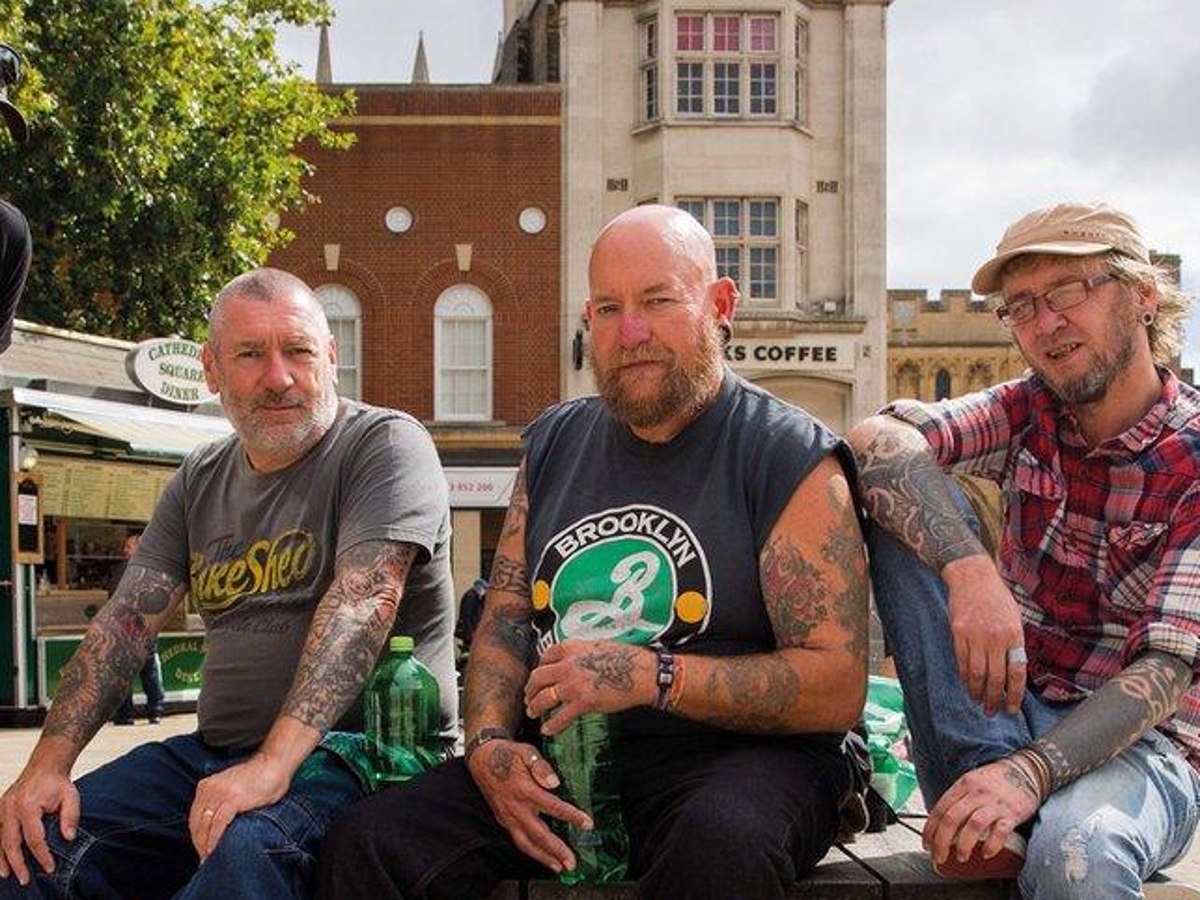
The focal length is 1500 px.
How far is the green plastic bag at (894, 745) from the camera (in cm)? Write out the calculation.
Opposite edges: (876, 675), (899, 815)
Real span ≈ 33.3 cm
Span in the image = √((899 - 876)² + (815 - 675)²) = 142 px
Depth = focal length · real span / span in the image = 1500 · 33.3 / 142 = 351.8 cm
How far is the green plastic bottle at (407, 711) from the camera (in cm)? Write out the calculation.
Opposite edges: (390, 638), (415, 778)
Real span ≈ 29.5 cm
Span in the image = √((415 - 390)² + (778 - 638)²) = 142 px
Depth = focal length · real span / span in the image = 1500 · 29.5 / 142 = 311.6 cm
